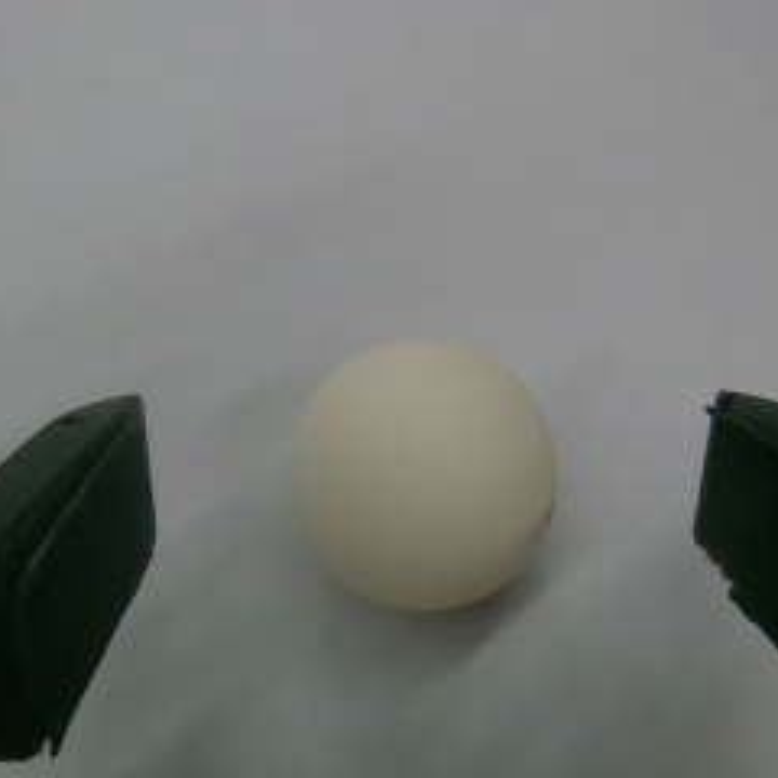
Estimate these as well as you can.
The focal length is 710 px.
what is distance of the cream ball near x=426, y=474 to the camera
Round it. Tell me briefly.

Estimated at 4 in.

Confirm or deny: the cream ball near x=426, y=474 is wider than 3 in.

no

